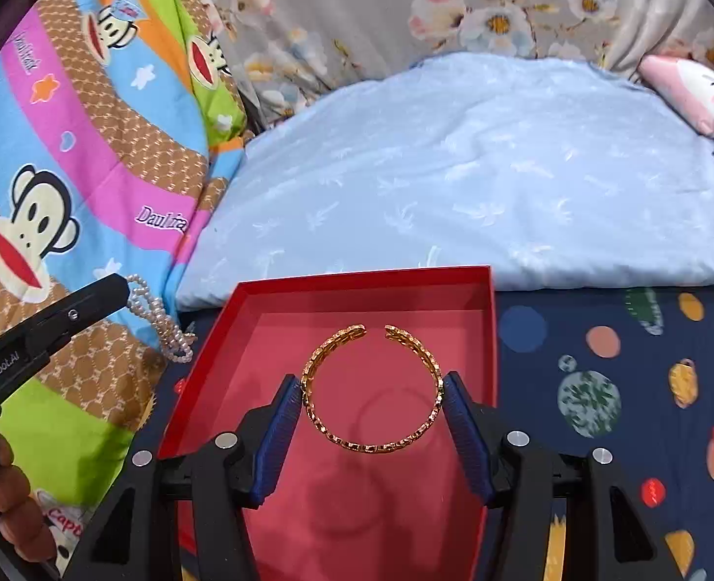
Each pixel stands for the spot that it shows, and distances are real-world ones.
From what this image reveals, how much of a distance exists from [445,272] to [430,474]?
0.143m

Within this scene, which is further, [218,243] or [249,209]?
[249,209]

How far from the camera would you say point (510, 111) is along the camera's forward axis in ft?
1.415

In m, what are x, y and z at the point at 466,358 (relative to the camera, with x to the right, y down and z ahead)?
(0.082, 0.050, 0.212)

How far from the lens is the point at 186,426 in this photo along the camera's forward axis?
216 mm

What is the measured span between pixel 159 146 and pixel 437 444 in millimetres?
665

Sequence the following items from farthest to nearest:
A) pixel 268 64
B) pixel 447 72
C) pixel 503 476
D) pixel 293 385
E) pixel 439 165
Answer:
1. pixel 268 64
2. pixel 447 72
3. pixel 439 165
4. pixel 293 385
5. pixel 503 476

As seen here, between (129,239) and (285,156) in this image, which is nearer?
(129,239)

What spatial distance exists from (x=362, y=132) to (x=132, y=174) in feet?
1.487

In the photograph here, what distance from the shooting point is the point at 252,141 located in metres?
0.720

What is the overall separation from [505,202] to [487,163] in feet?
0.295

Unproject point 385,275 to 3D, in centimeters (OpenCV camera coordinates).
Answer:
(2.2, -1.2, 23.7)

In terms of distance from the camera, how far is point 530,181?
0.278 meters

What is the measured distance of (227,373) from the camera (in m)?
0.272

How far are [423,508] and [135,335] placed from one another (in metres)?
0.372

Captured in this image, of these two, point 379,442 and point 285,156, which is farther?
point 285,156

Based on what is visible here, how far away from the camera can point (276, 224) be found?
37.4cm

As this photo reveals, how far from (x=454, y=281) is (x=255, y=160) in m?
0.577

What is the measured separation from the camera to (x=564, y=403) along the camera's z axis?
16.2cm

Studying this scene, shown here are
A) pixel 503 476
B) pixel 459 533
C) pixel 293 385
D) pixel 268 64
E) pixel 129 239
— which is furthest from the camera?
pixel 268 64

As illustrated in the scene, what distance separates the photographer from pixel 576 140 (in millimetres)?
318

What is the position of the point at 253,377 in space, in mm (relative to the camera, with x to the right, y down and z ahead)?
(-100, 82, 270)

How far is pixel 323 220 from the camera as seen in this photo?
0.344 m
